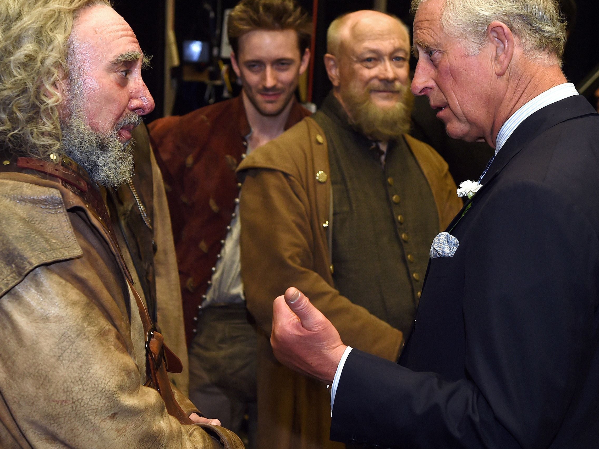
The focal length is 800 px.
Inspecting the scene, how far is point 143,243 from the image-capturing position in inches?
88.3

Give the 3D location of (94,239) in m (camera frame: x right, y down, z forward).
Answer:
(-0.39, 0.03, 1.50)

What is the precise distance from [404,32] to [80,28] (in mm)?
1446

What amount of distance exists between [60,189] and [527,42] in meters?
0.89

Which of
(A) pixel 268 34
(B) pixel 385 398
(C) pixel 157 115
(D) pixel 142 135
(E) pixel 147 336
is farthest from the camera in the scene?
(C) pixel 157 115

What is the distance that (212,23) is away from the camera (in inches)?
172

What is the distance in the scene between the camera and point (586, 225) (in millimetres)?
1273

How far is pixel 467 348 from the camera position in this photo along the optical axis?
135cm

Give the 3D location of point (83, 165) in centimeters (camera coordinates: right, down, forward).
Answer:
(-45, -12, 163)

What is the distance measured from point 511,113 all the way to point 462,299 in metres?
0.37

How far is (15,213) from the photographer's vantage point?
1.35 meters

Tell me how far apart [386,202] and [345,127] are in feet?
0.97

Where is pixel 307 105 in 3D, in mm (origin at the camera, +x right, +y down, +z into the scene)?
(33, -518, 3464)

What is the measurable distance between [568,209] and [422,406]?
0.40 meters

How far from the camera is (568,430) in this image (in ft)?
4.53

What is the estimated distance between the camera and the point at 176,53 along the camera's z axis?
4.52 metres

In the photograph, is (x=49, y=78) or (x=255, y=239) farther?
(x=255, y=239)

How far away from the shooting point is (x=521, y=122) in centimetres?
148

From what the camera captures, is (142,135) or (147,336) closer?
(147,336)

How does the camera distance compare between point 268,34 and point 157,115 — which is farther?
point 157,115

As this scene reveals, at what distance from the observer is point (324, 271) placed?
2.52 meters

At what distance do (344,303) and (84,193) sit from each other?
1.04m

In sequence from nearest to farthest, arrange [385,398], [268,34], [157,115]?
1. [385,398]
2. [268,34]
3. [157,115]
